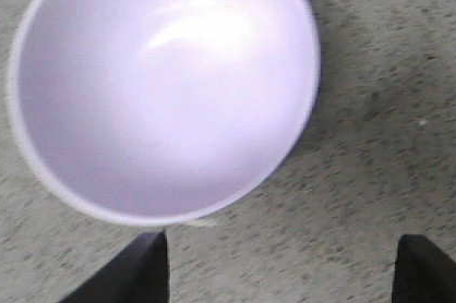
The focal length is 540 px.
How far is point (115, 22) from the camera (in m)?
0.274
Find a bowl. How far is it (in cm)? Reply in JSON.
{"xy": [163, 76], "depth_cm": 28.4}
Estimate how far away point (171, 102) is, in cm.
28.1
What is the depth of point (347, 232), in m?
0.275
